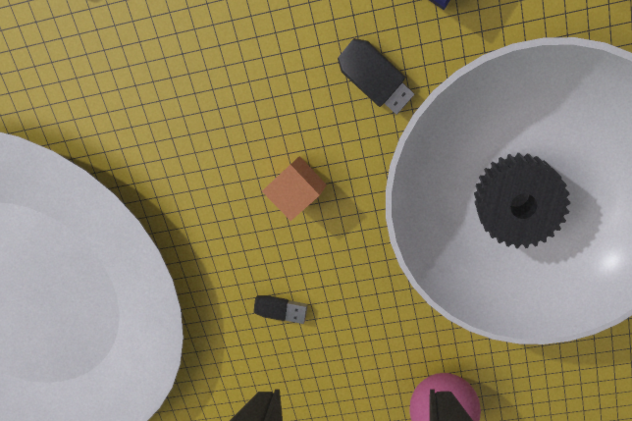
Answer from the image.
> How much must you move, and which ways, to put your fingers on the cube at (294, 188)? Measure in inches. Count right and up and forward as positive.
[-1.7, +0.2, +6.7]
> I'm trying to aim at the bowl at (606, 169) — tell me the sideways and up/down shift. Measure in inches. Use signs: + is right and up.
[+4.8, +0.6]
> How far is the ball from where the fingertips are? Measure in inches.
7.9
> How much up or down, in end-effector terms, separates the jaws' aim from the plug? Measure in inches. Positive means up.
+2.5
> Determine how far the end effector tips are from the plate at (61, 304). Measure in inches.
11.5
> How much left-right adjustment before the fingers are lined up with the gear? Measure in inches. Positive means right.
+3.1
